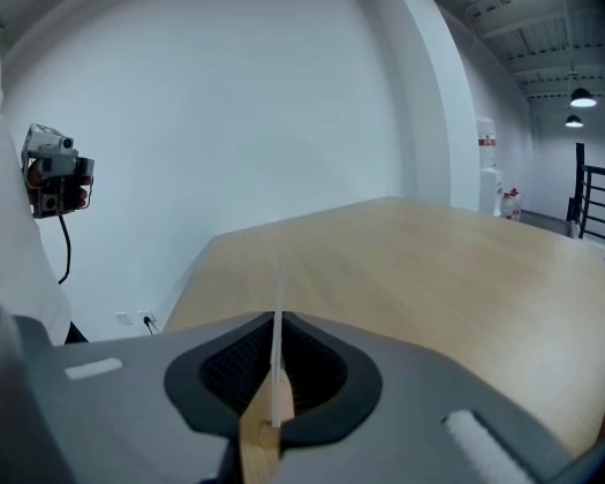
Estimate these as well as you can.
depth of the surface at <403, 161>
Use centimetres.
Maybe 97.7 centimetres.
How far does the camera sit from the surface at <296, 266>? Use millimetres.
Around 411 millimetres.
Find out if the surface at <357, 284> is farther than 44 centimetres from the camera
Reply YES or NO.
NO
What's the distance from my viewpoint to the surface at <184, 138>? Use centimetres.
Somewhere near 59.5 centimetres.
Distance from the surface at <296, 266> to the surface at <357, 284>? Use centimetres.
Around 14.8 centimetres, point to point.
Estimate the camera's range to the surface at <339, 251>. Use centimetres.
Looks like 45.1 centimetres.
